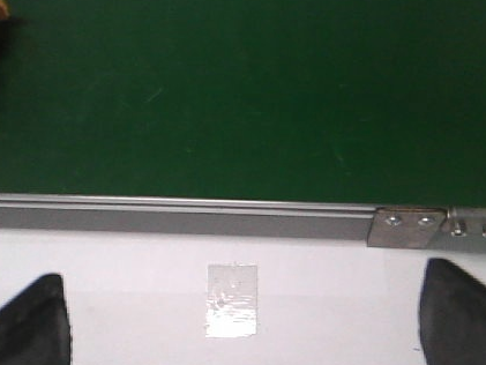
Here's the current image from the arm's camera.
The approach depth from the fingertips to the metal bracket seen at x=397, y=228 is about 17cm.
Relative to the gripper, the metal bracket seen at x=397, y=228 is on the right.
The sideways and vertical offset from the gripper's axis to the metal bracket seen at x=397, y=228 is 8cm to the right and 7cm down.
